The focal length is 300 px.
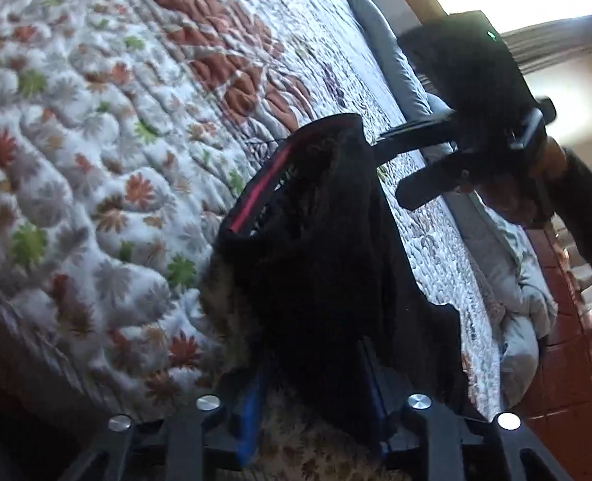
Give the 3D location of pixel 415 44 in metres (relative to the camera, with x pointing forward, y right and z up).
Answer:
(0.190, 0.091, 0.159)

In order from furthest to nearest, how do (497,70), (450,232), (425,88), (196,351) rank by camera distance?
1. (425,88)
2. (450,232)
3. (497,70)
4. (196,351)

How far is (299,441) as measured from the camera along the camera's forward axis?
0.133 m

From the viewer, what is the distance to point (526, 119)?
0.147 meters

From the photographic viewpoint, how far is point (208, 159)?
146 millimetres

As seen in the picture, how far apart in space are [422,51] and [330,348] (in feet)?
0.733

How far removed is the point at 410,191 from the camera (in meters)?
0.159

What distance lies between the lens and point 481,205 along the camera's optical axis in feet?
3.226

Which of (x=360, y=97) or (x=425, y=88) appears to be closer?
(x=360, y=97)

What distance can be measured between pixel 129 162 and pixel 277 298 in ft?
0.273

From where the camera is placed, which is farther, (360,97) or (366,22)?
(366,22)

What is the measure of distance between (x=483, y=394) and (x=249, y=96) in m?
0.741

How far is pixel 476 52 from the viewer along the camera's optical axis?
0.146m

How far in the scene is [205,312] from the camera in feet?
0.375

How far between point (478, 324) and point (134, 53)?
0.904 metres

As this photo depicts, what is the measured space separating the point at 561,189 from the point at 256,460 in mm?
322

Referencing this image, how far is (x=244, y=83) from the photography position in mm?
196

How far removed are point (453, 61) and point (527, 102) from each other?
6.1cm

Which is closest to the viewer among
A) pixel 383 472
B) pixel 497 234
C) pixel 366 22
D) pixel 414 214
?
pixel 383 472

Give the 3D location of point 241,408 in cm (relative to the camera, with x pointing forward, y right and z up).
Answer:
(7.6, -1.6, -4.8)

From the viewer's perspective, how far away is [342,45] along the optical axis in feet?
2.388

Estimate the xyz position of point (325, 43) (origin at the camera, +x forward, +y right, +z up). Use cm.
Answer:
(46.7, 4.7, 36.1)

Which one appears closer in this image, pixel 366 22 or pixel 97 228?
pixel 97 228
